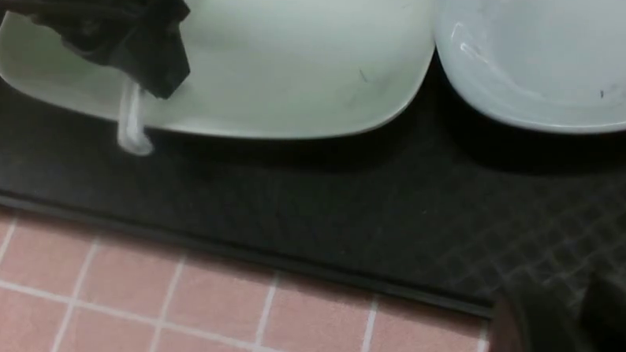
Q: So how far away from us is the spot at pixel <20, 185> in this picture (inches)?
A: That's 15.0 inches.
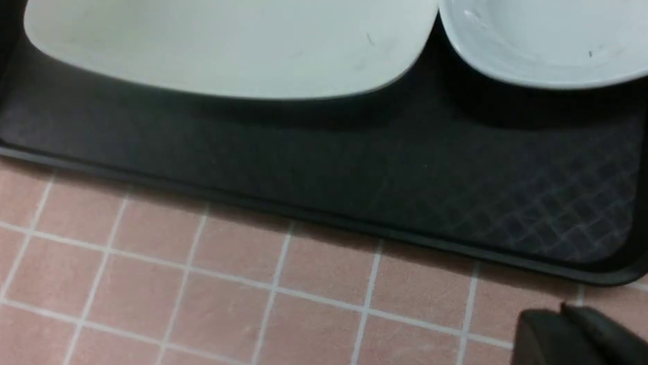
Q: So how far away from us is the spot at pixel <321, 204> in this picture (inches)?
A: That's 13.0 inches.
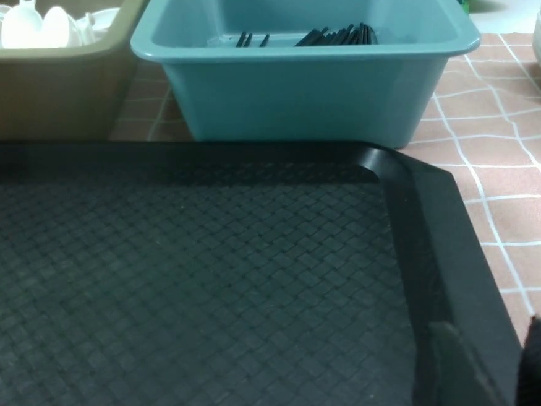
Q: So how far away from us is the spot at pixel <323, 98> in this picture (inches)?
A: That's 15.1 inches.
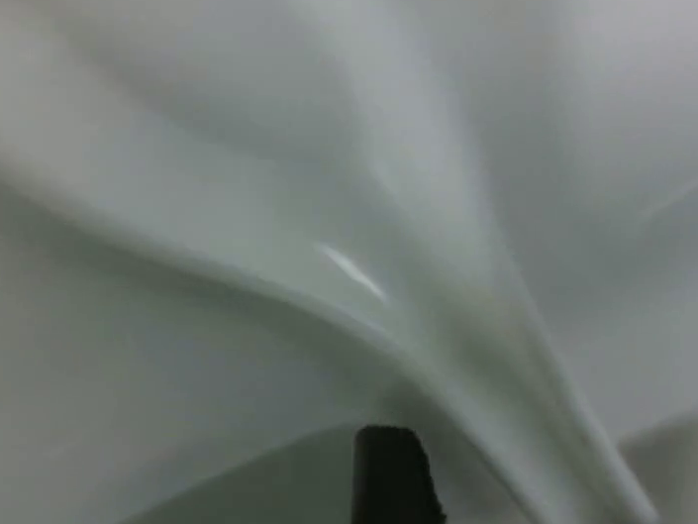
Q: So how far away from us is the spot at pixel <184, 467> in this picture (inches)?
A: That's 4.5 inches.
